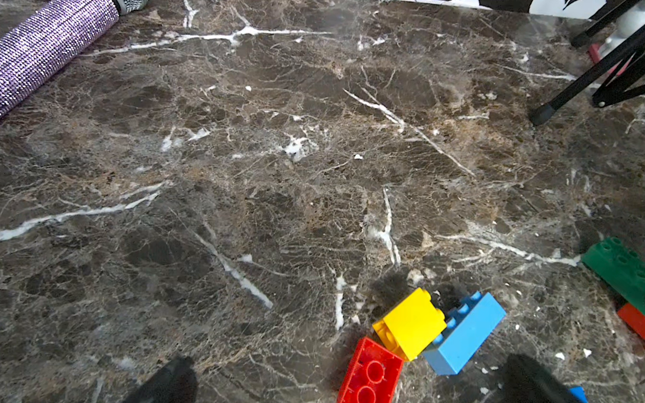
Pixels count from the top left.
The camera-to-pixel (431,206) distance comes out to 312 millimeters.
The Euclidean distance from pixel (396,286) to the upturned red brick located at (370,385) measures 78 millimeters.
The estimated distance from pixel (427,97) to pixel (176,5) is 313 millimeters.
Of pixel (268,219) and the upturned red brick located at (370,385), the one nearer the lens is the upturned red brick located at (370,385).
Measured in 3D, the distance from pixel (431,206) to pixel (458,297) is 83 millimeters.
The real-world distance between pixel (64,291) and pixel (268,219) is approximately 149 millimeters.
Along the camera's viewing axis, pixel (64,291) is 244 millimeters out.
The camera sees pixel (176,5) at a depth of 382 millimeters.
